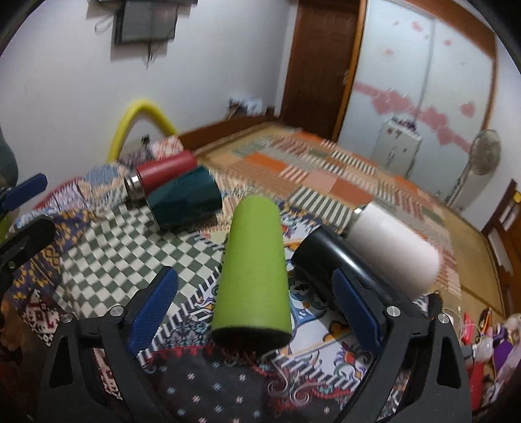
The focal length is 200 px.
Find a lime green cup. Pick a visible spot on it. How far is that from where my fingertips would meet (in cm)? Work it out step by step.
Where the fingertips would meet: at (256, 271), depth ≈ 12.9 cm
Lime green cup: at (252, 319), depth ≈ 12.2 cm
Forward = object depth − fingertip depth = 12.2 − 12.9 = -0.7 cm
Right of the fingertips ≈ -0.3 cm
Down from the fingertips ≈ 3.3 cm
Total distance = √(forward² + right² + down²) = √((-0.7)² + (-0.3)² + 3.3²) = 3.4 cm
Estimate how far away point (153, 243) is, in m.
0.239
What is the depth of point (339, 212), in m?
0.653
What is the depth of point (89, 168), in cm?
88.2
